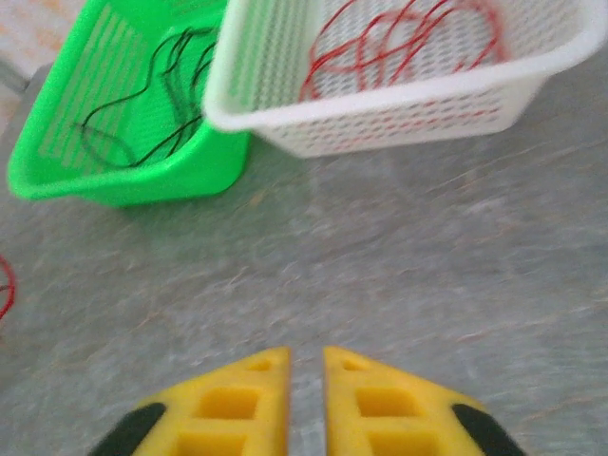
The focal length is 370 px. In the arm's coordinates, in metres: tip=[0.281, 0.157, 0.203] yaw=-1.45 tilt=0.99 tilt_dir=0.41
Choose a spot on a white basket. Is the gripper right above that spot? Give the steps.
White basket: pixel (258, 73)
Spot straight below the gripper: (419, 395)
Gap right in the image ≈ -0.095 m
Gap up in the image ≈ 0.267 m
Image right, in the arm's axes = (cos(yaw), sin(yaw)) = (cos(-1.45), sin(-1.45)) = (0.121, -0.993)
Image up, in the arm's axes = (-sin(yaw), cos(yaw)) = (0.993, 0.121)
Move = gap right * image right + gap up * image up = -0.095 * (0.121, -0.993) + 0.267 * (0.993, 0.121) = (0.254, 0.127) m
Target = tip + move = (0.281, 0.157) + (0.254, 0.127) = (0.535, 0.284) m
Length of the move = sqrt(0.254^2 + 0.127^2) = 0.284 m
Lined up (within 0.02 m)? 0.284 >= 0.02, so no
